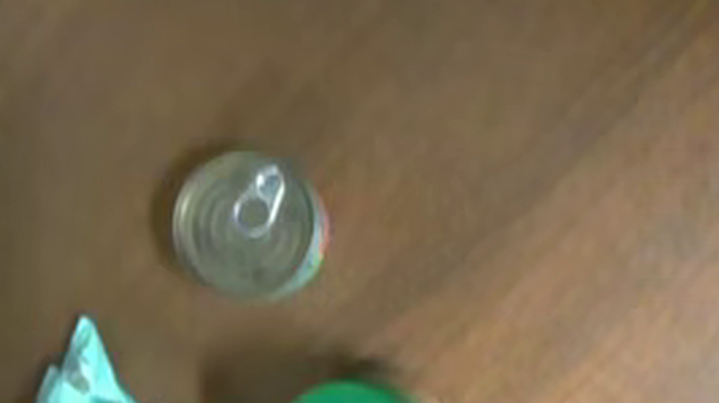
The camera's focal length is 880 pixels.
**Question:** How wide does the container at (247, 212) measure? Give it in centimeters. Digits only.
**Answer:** 8.0

